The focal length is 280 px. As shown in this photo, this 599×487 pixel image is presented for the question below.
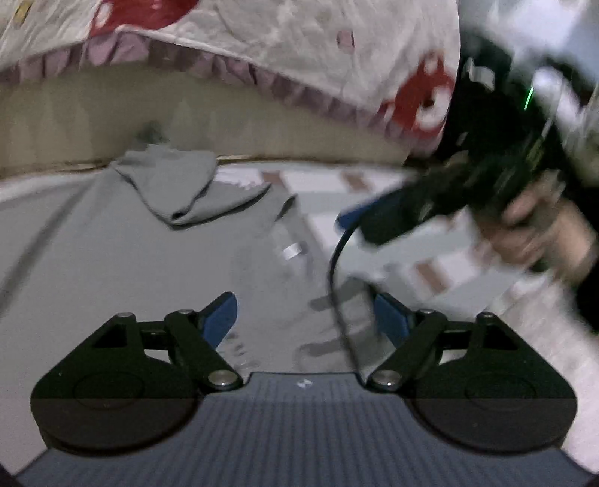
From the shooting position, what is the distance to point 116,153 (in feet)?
1.273

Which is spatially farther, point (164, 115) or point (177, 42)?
point (164, 115)

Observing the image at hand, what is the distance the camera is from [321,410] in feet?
0.159

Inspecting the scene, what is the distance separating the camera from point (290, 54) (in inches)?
14.96

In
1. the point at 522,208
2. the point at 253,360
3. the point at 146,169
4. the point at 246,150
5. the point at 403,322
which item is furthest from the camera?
the point at 246,150

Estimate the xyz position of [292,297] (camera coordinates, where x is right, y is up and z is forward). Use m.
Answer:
(-0.009, -0.079, 0.318)

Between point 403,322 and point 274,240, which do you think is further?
point 274,240

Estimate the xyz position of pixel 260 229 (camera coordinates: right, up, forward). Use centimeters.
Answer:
(-5.7, 0.1, 38.8)

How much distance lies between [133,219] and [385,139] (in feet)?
1.713

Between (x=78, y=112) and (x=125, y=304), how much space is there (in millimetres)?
326

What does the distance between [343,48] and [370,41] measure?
0.054m

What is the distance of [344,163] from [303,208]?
202mm

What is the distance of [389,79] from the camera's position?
45.2 centimetres

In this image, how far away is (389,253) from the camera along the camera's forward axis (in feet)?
1.429

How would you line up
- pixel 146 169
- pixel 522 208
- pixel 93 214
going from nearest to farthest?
pixel 522 208
pixel 93 214
pixel 146 169

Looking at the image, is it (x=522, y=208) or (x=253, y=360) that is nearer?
(x=522, y=208)

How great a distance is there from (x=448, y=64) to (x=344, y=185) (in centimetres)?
38.0

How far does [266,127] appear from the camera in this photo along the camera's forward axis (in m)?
0.473

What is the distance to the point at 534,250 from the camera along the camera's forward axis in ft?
0.522

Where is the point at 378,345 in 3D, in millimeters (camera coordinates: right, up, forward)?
(92, -137, 296)

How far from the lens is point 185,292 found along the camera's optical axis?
10.88 inches

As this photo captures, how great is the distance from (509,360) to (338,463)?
0.055m

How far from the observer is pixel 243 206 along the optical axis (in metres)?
0.411
